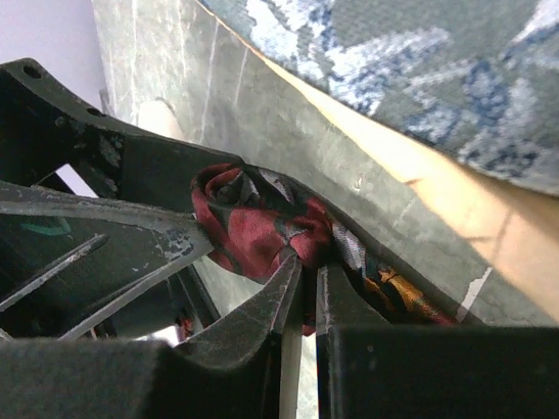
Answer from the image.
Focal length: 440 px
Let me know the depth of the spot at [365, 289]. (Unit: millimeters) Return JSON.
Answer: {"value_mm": 134}
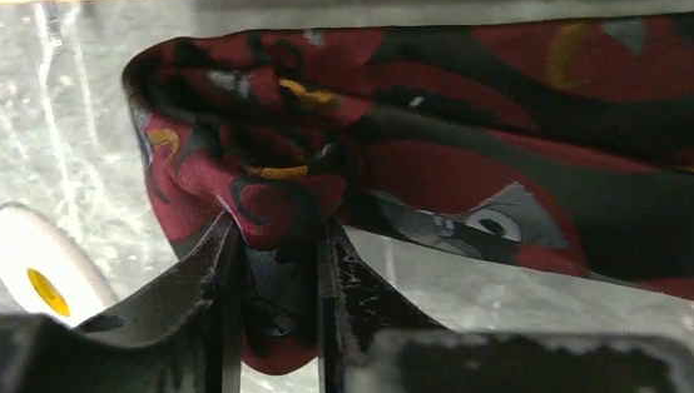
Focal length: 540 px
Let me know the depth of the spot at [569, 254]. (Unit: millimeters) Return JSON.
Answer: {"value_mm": 136}
